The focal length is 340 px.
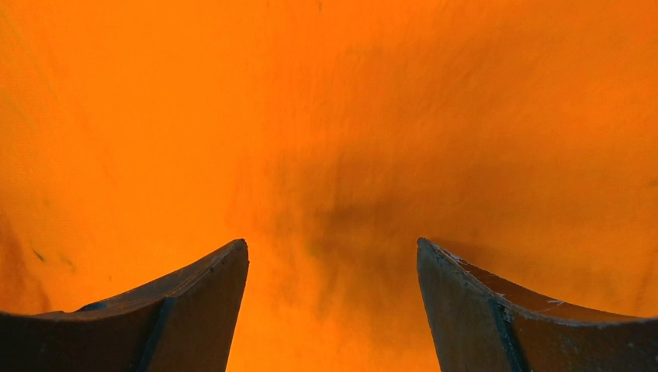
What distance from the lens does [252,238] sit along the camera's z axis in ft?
0.619

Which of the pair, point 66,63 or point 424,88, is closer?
point 424,88

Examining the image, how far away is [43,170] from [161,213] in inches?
4.25

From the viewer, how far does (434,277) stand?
0.394ft

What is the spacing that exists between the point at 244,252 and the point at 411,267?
0.078 m

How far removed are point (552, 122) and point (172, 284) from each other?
142 millimetres

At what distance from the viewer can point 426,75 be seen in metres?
0.138

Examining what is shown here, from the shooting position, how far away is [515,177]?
5.36 inches

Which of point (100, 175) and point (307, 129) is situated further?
point (100, 175)

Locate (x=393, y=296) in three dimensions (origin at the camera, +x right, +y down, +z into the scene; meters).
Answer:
(0.029, 0.053, 0.168)

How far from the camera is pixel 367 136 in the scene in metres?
0.152

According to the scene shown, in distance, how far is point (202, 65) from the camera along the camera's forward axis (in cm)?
17.2

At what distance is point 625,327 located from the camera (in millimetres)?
43

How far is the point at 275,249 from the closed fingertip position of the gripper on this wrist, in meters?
0.049

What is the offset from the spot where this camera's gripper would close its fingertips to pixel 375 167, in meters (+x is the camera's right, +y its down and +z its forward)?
(0.020, -0.037, 0.006)

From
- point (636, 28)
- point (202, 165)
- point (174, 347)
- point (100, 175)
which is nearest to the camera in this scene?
point (174, 347)

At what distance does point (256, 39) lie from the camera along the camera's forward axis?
0.521ft

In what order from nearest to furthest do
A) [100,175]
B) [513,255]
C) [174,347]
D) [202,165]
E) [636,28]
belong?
1. [174,347]
2. [636,28]
3. [513,255]
4. [202,165]
5. [100,175]

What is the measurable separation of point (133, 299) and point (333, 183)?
10.1 cm

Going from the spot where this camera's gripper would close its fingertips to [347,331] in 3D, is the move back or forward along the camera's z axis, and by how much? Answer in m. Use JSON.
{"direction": "forward", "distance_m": 0.035}

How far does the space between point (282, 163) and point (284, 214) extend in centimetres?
2.7

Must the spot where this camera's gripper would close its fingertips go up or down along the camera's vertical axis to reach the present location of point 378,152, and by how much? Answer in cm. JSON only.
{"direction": "up", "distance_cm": 4.4}

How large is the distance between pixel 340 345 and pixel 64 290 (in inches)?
9.10

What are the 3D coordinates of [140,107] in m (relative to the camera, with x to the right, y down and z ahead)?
(-0.112, -0.048, 0.192)

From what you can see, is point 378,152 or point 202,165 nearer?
point 378,152

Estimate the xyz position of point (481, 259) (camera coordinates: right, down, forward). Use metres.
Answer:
(0.065, 0.030, 0.149)

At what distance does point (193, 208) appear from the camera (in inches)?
7.76
